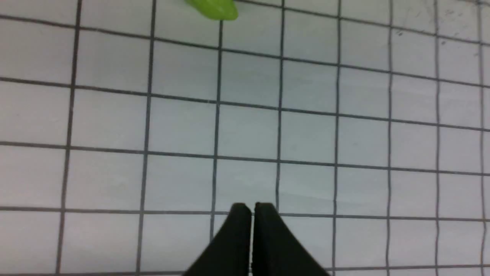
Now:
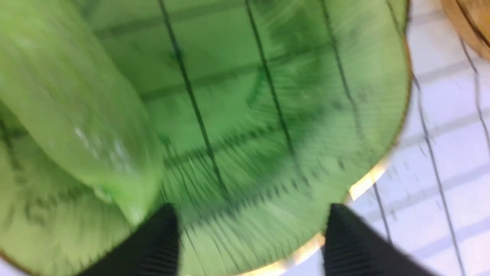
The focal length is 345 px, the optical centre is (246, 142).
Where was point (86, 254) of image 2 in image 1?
out of view
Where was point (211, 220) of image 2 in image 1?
out of view
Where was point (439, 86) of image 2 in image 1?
out of view
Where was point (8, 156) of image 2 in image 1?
out of view
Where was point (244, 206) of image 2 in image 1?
out of view
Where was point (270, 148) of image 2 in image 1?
out of view
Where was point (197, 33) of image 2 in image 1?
out of view
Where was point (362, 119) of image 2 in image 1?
out of view
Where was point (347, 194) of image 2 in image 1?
out of view
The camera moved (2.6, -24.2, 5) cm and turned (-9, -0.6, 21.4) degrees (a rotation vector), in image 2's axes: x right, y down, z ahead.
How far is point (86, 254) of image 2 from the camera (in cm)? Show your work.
In image 1: out of view, so can't triangulate
Depth ≈ 16.1 cm
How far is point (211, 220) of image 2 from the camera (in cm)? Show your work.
In image 1: out of view, so can't triangulate
Depth ≈ 19.4 cm
